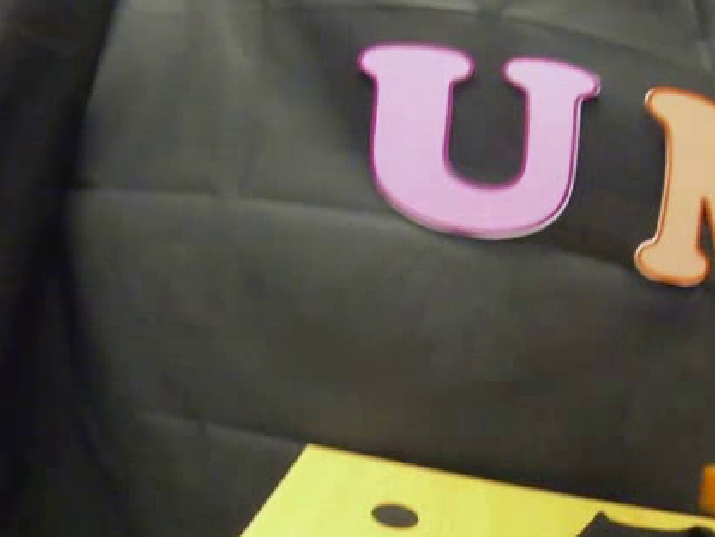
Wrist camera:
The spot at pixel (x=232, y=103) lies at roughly 76.8 centimeters from the camera.
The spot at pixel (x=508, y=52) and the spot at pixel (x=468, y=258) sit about 34.6 centimeters from each other.
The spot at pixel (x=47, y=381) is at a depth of 67.2 centimeters.
